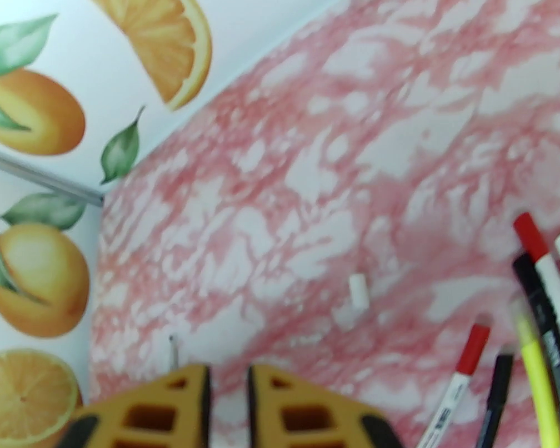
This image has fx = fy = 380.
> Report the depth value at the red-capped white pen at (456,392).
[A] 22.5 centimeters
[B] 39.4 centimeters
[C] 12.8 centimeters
[A] 22.5 centimeters
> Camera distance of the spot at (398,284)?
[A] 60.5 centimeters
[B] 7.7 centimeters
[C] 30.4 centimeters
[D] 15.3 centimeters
[C] 30.4 centimeters
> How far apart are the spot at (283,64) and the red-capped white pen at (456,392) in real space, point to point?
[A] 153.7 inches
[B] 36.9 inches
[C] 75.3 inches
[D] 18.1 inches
[D] 18.1 inches
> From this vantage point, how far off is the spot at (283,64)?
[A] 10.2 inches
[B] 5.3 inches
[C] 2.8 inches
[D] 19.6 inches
[D] 19.6 inches
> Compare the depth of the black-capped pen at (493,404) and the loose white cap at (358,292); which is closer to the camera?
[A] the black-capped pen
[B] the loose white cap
[A] the black-capped pen
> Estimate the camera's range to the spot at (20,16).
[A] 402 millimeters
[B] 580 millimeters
[A] 402 millimeters
